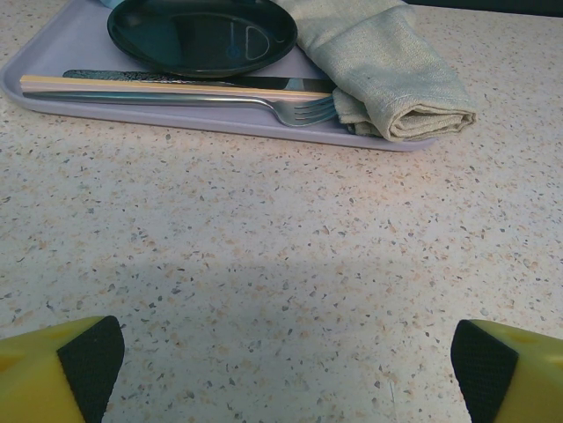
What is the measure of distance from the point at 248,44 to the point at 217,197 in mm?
154

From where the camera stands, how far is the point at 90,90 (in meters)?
0.231

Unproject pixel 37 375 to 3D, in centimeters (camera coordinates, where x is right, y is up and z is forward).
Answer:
(-4.7, -3.2, 6.5)

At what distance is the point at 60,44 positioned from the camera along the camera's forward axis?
0.266 meters

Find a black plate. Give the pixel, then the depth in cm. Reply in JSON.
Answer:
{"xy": [203, 36], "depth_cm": 28.2}

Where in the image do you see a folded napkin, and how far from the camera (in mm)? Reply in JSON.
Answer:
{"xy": [396, 74], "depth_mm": 222}

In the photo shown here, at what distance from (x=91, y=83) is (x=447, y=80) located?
23.7 cm

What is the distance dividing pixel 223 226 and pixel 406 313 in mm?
106

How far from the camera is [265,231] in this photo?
19.2 centimetres

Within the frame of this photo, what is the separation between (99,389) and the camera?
0.088m

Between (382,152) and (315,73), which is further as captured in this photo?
(315,73)

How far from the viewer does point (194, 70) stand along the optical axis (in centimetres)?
23.6

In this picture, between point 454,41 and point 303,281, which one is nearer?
point 303,281

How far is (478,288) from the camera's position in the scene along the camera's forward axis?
0.604 feet

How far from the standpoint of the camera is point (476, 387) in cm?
8.6

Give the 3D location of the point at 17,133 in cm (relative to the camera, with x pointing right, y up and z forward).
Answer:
(-16.9, 5.0, 21.7)

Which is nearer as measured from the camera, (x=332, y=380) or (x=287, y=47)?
(x=332, y=380)

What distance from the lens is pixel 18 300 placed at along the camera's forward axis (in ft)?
0.510

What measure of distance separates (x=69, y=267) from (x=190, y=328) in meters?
0.069
